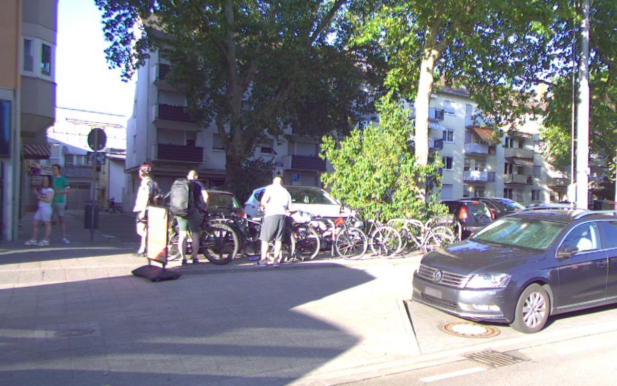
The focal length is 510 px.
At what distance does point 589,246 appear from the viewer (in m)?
6.92

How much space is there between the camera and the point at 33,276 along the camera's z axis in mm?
8191

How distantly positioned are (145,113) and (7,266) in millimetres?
30978

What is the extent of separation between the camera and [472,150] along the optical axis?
51.0 meters

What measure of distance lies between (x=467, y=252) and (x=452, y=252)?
0.20 meters

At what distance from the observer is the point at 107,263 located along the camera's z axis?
30.7 feet

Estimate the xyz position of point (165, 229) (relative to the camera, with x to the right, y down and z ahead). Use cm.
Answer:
(-224, 56, 840)

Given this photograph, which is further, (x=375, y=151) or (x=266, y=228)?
(x=375, y=151)

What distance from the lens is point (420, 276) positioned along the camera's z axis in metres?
6.55

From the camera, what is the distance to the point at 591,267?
6527 millimetres

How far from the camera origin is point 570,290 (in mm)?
6330

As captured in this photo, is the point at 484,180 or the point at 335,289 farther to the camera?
the point at 484,180

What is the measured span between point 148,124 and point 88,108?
30993 millimetres

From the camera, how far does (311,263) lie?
9860 mm

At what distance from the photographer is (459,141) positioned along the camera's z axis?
51.8 m

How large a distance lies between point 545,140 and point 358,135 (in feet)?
127

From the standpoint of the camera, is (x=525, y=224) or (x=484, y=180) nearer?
(x=525, y=224)

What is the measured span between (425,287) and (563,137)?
47.2m

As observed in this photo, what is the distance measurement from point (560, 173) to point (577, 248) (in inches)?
2327

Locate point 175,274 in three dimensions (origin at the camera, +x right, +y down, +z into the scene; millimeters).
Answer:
(-2102, 1270, 8429)

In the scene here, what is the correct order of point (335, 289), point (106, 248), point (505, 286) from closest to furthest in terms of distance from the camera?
point (505, 286) < point (335, 289) < point (106, 248)

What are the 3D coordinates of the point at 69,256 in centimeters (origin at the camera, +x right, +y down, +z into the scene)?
(-447, 117, 1017)

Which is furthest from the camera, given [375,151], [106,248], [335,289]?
[375,151]
